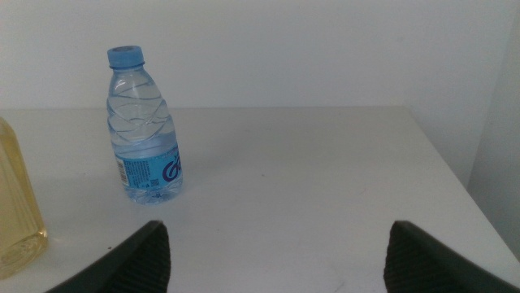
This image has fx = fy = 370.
**Estimate the bottle @ 141,129's real width, not how big it looks in the image. (Unit: mm) Number only.**
62

**Estimate the blue cap's real width, not how big it looks in the image. (Unit: mm) Number only.**
19

**The bottle @ 141,129 — real length, in mm? Number only.**
166

**The blue cap: how long, in mm? Number only.**
29

